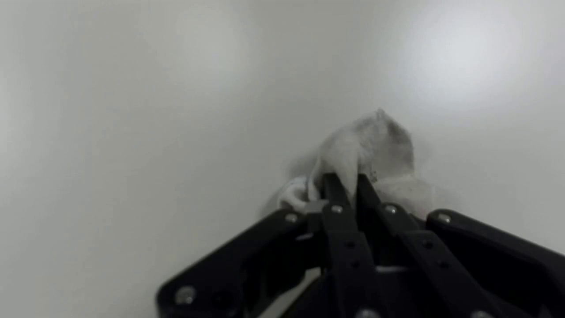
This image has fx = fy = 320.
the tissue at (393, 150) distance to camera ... 17 centimetres
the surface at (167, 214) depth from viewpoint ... 17 centimetres
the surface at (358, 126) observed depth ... 16 centimetres
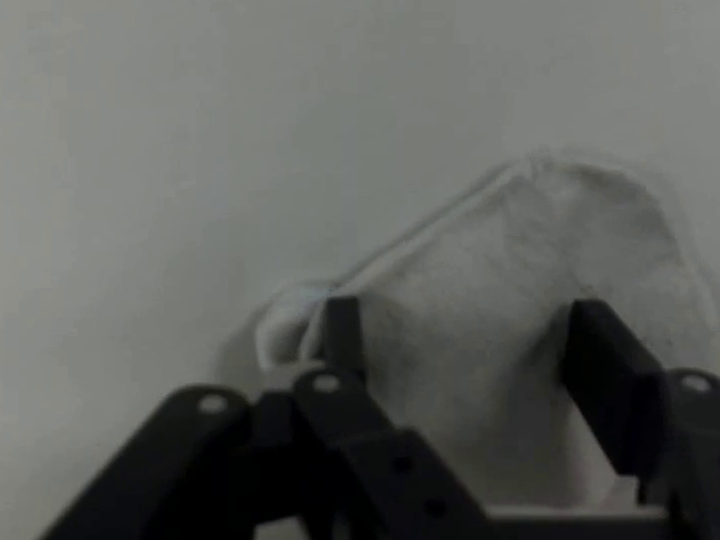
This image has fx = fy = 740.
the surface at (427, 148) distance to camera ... 17 centimetres
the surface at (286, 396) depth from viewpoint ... 13 centimetres
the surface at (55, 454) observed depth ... 18 centimetres
